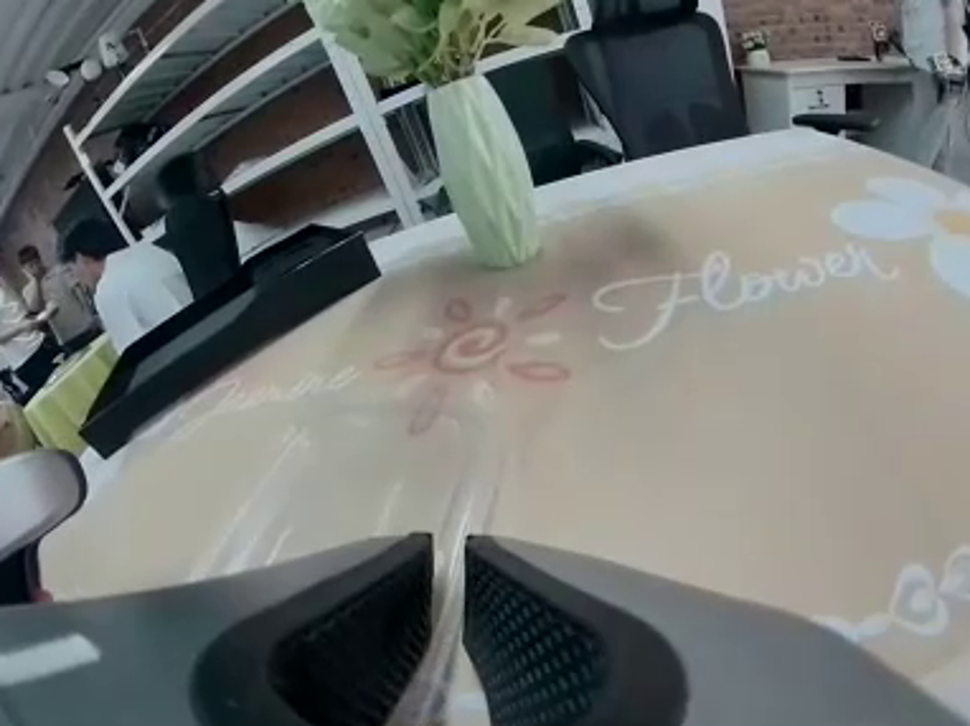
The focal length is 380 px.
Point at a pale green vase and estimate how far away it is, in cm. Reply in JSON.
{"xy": [483, 171], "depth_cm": 22.1}
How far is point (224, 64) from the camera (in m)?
1.93
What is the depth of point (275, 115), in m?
2.14
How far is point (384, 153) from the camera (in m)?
1.59
